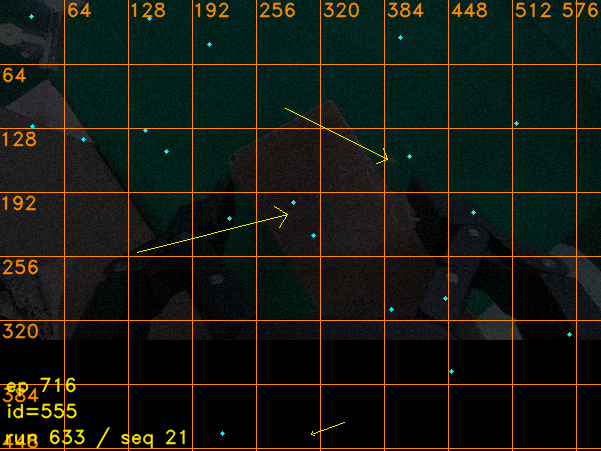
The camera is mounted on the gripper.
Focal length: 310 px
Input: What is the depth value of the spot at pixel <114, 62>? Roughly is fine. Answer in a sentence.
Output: It's 35 cm away.
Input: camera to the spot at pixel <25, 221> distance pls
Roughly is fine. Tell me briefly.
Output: Somewhere near 19 cm.
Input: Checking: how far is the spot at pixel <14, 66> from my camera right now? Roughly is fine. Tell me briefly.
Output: 35 cm.
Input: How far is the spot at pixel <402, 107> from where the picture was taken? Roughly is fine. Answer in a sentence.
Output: It's 39 cm away.
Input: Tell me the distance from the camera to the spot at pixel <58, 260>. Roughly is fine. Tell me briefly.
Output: Close to 20 cm.
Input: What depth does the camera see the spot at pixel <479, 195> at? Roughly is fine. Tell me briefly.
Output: Depth: 39 cm.
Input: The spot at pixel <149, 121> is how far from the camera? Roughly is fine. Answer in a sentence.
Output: I'd say 35 cm.
